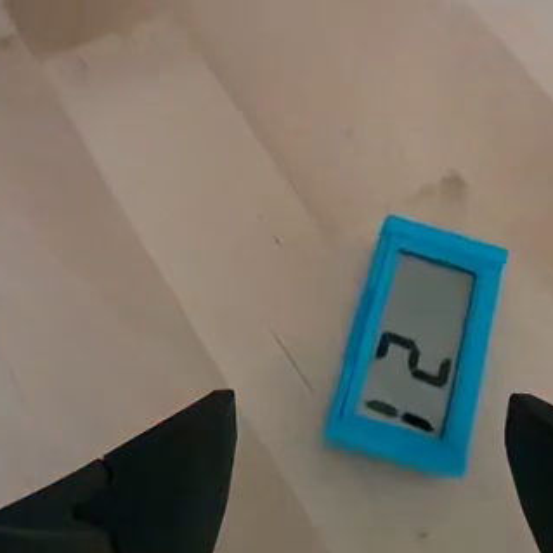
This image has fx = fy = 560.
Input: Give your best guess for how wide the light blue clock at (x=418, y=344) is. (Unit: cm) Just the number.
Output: 3.6
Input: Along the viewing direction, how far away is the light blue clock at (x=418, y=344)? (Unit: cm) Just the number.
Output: 14.9
